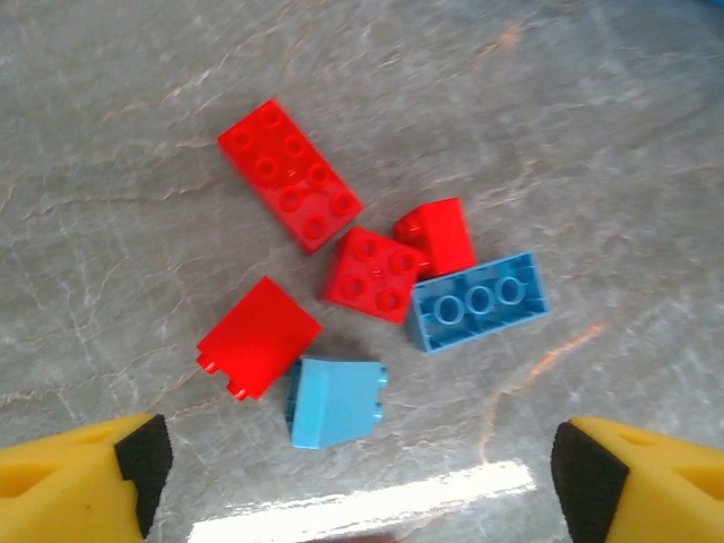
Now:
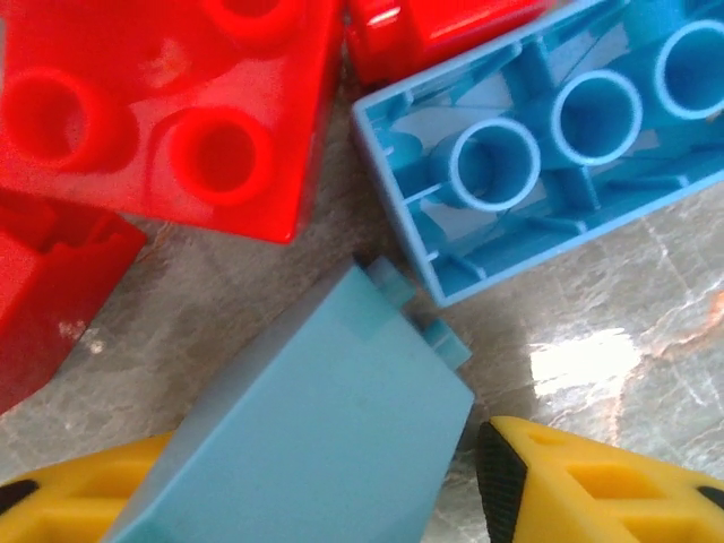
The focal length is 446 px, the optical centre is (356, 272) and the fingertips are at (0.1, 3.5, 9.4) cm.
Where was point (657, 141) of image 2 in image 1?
[500, 309]
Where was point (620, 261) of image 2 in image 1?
[494, 351]
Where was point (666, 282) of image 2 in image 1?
[510, 361]
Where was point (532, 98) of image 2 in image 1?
[461, 290]
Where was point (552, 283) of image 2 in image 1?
[468, 357]
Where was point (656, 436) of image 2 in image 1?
[508, 430]
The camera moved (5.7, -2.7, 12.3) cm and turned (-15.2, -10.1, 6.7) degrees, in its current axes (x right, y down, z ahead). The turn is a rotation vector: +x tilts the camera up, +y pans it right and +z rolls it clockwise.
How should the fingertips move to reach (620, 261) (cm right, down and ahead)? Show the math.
Match in image 1: (494, 351)
Lens distortion: small
Corrected for the turn = (494, 351) rotated by (15.2, 10.1, -6.7) degrees = (587, 211)
Shift in y = 211 − 261 = -50 px
Pixels from centre = 211 − 272 = -61 px
Depth = (focal length × move down − pixels from centre × move ahead) / shift = (446 × (-2.7) − (-61) × 12.3) / (-50) = (-1204.2 − (-750.3)) / (-50) = -453.9 / (-50) = 9.1 cm
Right of the camera = (x − centre x) × depth / focal length = (620 − 356) × 9.1 / 446 = 5.4 cm
Down from the camera = (y − centre y) × depth / focal length = (261 − 272) × 9.1 / 446 = -0.2 cm
Offset = (right, down, depth) − fingertips = (5.4, -0.2, 9.1) − (0.1, 3.5, 9.4) = (5.3, -3.7, -0.3) cm
Between the fingers? no
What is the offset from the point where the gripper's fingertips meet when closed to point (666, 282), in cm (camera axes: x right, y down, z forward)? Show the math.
Match in image 1: (510, 361)
Lens distortion: small
Corrected for the turn = (510, 361) rotated by (15.2, 10.1, -6.7) degrees = (605, 219)
Shift in y = 219 − 282 = -63 px
Pixels from centre = 219 − 272 = -53 px
Depth = (focal length × move down − pixels from centre × move ahead) / shift = (446 × (-2.7) − (-53) × 12.3) / (-63) = (-1204.2 − (-651.9)) / (-63) = -552.3 / (-63) = 8.8 cm
Right of the camera = (x − centre x) × depth / focal length = (666 − 356) × 8.8 / 446 = 6.1 cm
Down from the camera = (y − centre y) × depth / focal length = (282 − 272) × 8.8 / 446 = 0.2 cm
Offset = (right, down, depth) − fingertips = (6.1, 0.2, 8.8) − (0.1, 3.5, 9.4) = (6.0, -3.3, -0.6) cm
Between the fingers? no
